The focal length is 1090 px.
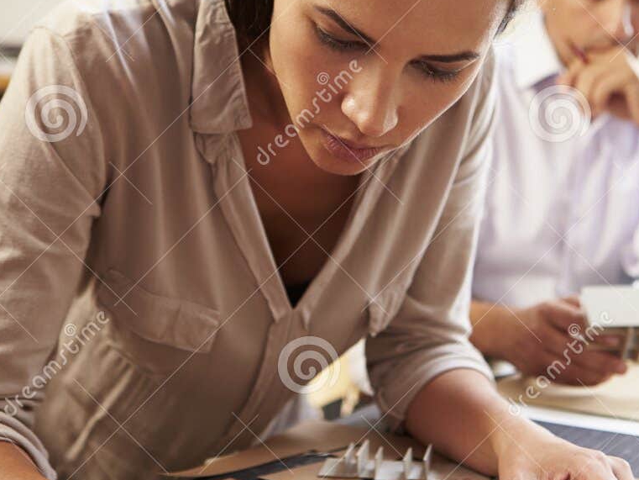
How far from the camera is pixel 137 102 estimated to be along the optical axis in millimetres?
1147

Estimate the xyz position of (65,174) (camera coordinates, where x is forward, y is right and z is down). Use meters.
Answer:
(1.07, -0.24, -0.06)

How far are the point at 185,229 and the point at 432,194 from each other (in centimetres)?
31

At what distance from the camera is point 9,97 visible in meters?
1.10

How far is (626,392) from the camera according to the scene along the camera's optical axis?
1.50 meters

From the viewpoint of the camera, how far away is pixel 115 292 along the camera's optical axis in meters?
1.27

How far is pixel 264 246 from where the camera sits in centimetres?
124

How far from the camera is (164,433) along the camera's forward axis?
138 centimetres

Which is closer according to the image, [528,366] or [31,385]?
[31,385]

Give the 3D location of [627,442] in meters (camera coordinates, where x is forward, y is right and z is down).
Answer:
(1.29, 0.37, 0.24)

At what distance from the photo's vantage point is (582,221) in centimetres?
232

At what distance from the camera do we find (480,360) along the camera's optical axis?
1.39 meters

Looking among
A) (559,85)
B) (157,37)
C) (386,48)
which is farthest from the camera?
(559,85)

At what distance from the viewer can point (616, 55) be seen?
7.21 feet

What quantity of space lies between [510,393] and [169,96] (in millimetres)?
656

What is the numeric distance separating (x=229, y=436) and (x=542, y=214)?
107 cm

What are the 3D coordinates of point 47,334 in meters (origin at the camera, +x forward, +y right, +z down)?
(1.07, -0.26, 0.09)

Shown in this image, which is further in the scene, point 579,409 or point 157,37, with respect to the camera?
point 579,409

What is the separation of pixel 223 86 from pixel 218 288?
23cm

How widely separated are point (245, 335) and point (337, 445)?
0.55 feet

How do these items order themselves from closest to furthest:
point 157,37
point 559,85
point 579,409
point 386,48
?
point 386,48 < point 157,37 < point 579,409 < point 559,85

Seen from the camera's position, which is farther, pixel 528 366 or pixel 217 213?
pixel 528 366

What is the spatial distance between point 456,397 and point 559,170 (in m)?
1.13
